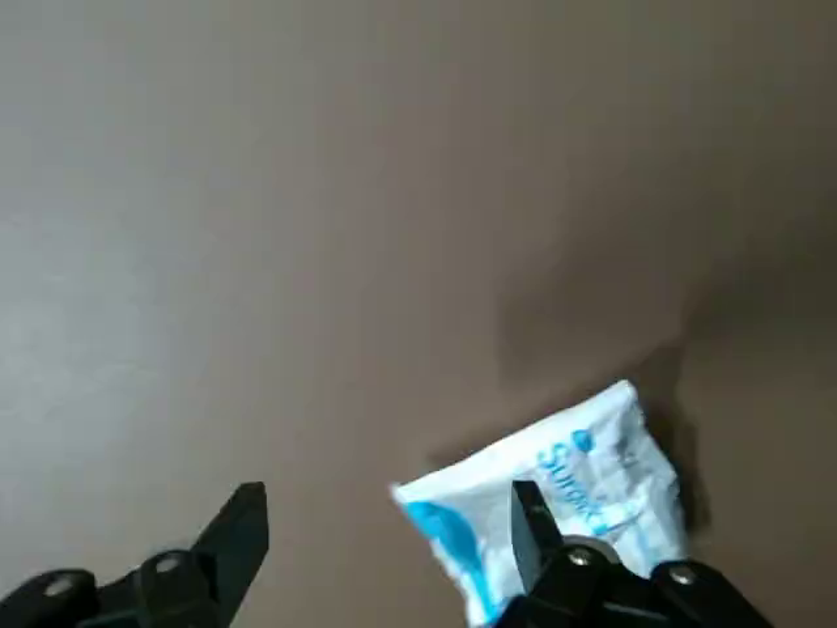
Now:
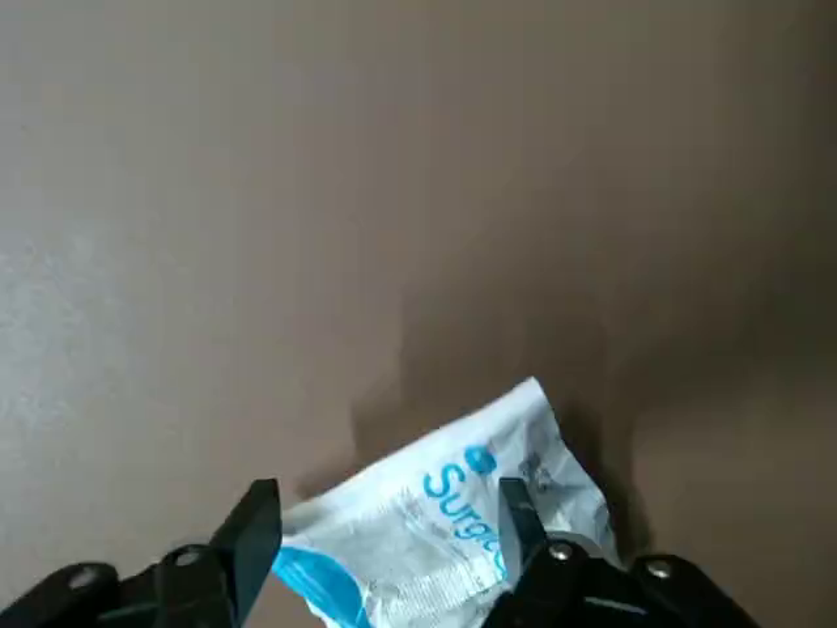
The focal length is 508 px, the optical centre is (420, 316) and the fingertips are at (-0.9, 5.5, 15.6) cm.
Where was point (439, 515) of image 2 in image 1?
[548, 482]
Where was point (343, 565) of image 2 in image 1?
[465, 519]
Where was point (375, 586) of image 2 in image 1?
[490, 537]
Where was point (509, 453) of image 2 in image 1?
[605, 436]
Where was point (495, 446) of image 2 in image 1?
[594, 430]
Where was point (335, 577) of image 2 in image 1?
[458, 528]
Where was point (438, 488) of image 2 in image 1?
[549, 460]
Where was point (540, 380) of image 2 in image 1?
[629, 377]
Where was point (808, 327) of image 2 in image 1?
out of view
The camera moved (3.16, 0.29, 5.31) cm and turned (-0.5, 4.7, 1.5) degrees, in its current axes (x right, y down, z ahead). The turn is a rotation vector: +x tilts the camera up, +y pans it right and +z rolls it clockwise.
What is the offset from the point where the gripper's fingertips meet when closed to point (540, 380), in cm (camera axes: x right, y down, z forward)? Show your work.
In image 1: (629, 377)
Lens distortion: small
Corrected for the turn = (629, 377) rotated by (0.5, -4.7, -1.5) degrees = (583, 366)
Parallax in x = 583 - 540 = 43 px
Pixels from centre = 583 - 420 = 163 px
Depth = (focal length * move right - pixels from centre * move ahead) / parallax = (508 * 3.16 - 163 * 5.31) / 43 = (1605.28 - 865.53) / 43 = 739.75 / 43 = 17.2 cm
Right of the camera = (x - centre x) * depth / focal length = (540 - 420) * 17.2 / 508 = 4.1 cm
Down from the camera = (y - centre y) * depth / focal length = (380 - 316) * 17.2 / 508 = 2.2 cm
From the fingertips = (right, down, depth) - fingertips = (4.1, 2.2, 17.2) - (-0.9, 5.5, 15.6) = (5.0, -3.3, 1.6) cm
If I closed now, would that point be between the fingertips? no
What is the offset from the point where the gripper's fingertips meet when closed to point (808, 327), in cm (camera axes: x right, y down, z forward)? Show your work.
In image 1: out of view, so can't triangulate
Depth ~ 16.3 cm
Right of the camera ~ 12.6 cm
Down from the camera ~ 0.4 cm
From the fingertips = (right, down, depth) - fingertips = (12.6, 0.4, 16.3) - (-0.9, 5.5, 15.6) = (13.5, -5.1, 0.7) cm
If I closed now, would that point be between the fingertips? no
